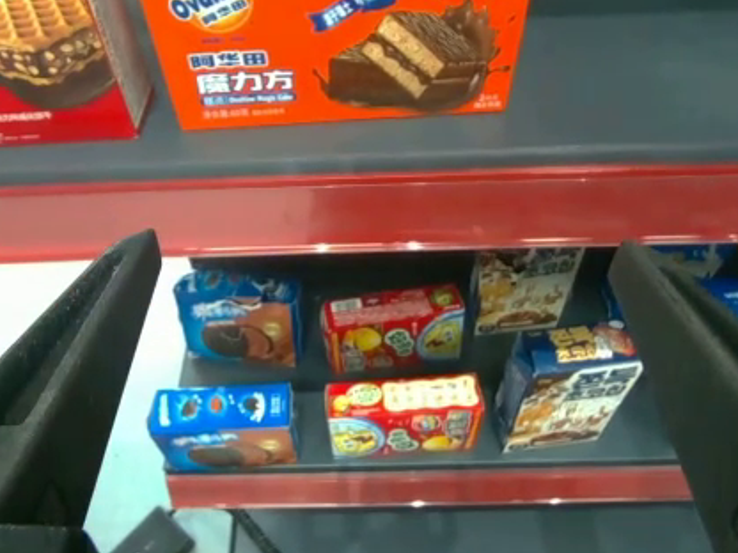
**Is the waffle box at (4, 43) nearer than 50 cm to the camera or not? Return a boolean.**
true

**Give the 3D distance separating the spot at (204, 132) and the orange wafer box at (337, 43). Answer in a sentence.**
The vector from the spot at (204, 132) to the orange wafer box at (337, 43) has a length of 7.9 cm.

**Work out how far the waffle box at (4, 43) is from the spot at (346, 233). Answer in a sentence.**
The distance of the waffle box at (4, 43) from the spot at (346, 233) is about 17.1 cm.

